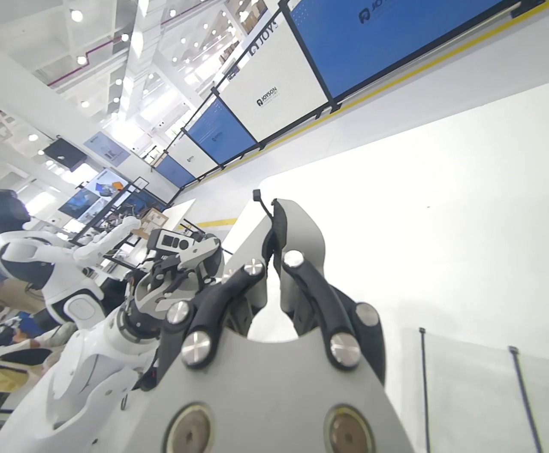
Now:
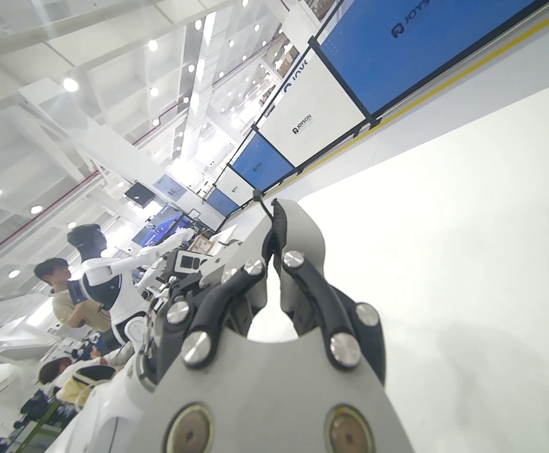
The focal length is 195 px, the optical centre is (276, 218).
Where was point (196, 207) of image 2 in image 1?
[143, 175]
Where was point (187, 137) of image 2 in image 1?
[127, 87]
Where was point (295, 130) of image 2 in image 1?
[259, 102]
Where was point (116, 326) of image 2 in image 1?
[53, 305]
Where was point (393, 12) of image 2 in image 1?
out of view
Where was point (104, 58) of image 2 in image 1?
out of view
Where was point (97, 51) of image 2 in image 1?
out of view
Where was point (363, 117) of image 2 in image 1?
[326, 100]
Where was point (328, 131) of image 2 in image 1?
[292, 108]
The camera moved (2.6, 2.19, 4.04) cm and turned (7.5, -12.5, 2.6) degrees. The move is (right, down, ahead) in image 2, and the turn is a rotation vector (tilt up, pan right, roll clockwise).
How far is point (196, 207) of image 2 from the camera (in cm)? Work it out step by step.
Same point in image 1: (143, 175)
Lens distortion: small
Corrected for the turn = (143, 175) rotated by (-7.5, 12.5, -2.6) degrees = (199, 209)
Shift in x = 199 - 196 = 3 px, too small to triangulate
Depth by eye ~ 488.1 cm
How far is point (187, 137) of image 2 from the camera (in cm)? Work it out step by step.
Same point in image 1: (127, 87)
Lens distortion: too large to triangulate
Depth by eye ~ 711.0 cm
